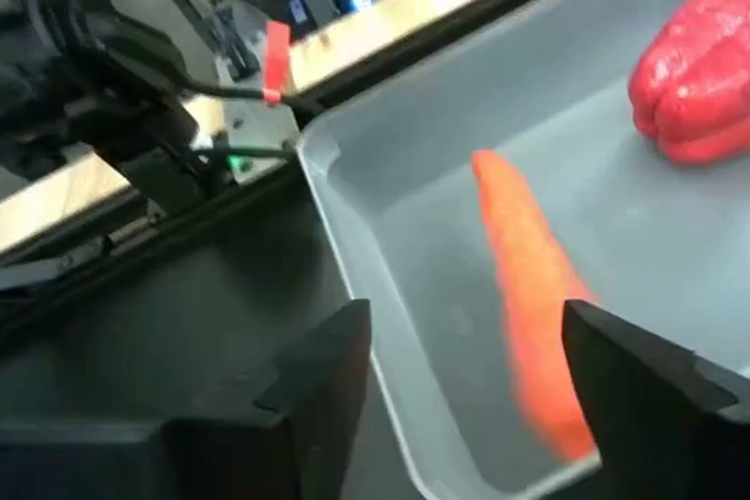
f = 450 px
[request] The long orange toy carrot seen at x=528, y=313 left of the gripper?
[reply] Nope
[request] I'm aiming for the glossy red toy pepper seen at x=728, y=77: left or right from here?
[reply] Confirmed: right.
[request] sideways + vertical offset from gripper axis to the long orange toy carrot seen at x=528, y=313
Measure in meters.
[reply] It's 0.026m right and 0.031m down in the gripper's frame.
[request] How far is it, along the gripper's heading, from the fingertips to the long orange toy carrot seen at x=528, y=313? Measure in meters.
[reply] 0.064m from the fingertips.
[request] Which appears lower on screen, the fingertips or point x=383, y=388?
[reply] Point x=383, y=388 is lower in the photo.
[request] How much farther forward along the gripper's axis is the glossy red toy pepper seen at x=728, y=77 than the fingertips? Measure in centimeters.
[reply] 10.5cm in the pointing direction.
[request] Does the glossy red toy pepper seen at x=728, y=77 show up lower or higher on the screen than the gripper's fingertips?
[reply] The glossy red toy pepper seen at x=728, y=77 is higher in the photo.
